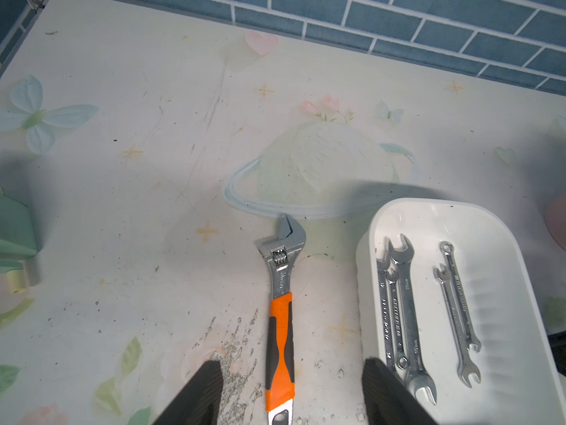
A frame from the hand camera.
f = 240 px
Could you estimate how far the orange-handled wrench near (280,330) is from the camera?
Looks like 24.0 cm.
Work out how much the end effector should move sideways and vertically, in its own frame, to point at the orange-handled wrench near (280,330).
The gripper should go 1.1 cm left and 10.8 cm down.
